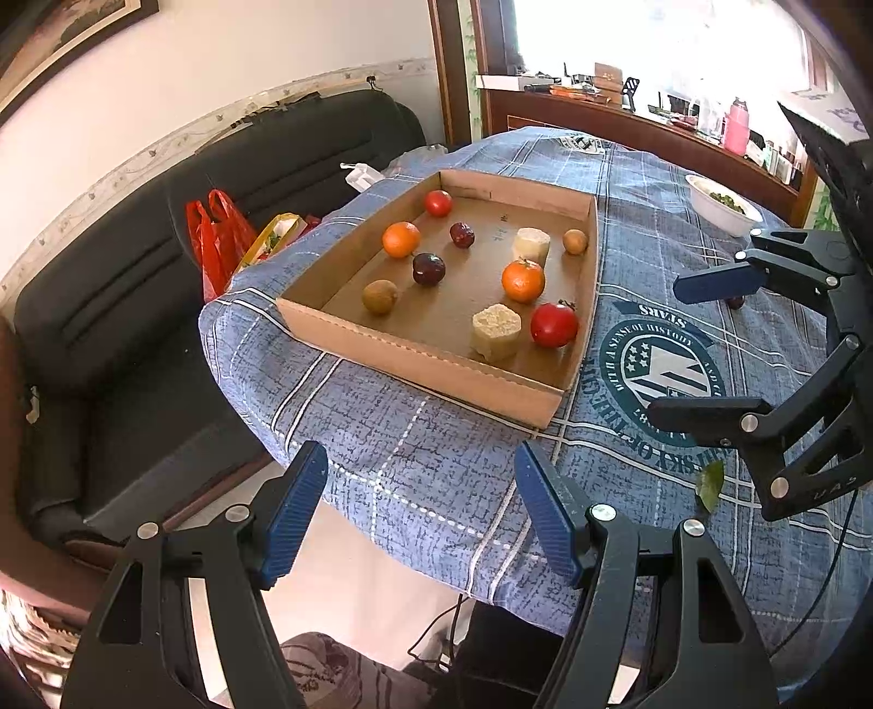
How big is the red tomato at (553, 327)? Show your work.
True size ~ 3.0 cm
Edges: (550, 302), (557, 347)
Apparent size = sqrt((557 - 550)**2 + (347 - 302)**2) = 46 px
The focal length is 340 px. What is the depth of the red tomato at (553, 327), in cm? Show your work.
Distance from the camera = focal length * true size / apparent size = 340 * 3.0 / 46 = 22.2 cm
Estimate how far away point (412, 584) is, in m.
0.71
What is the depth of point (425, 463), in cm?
17.8
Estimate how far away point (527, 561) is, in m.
0.14
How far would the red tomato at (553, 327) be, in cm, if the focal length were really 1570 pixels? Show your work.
Distance from the camera = focal length * true size / apparent size = 1570 * 3.0 / 46 = 102.4 cm
